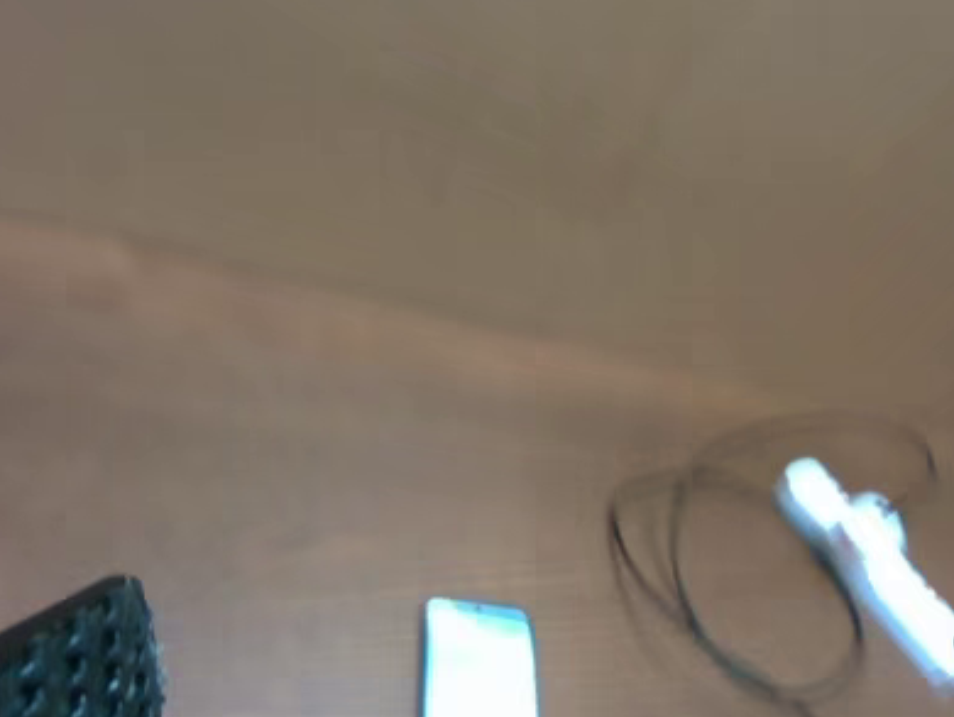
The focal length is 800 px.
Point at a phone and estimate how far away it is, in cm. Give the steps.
Pixel: (478, 669)
Edge pixels: (424, 686), (534, 686)
Size in pixels = 534 - 424 = 110 px
True size: about 7.2 cm
Distance from the camera = focal length * true size / size in pixels = 800 * 7.2 / 110 = 52.4 cm
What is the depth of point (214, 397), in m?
0.575
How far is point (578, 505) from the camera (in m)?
0.650
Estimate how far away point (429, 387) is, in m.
0.674
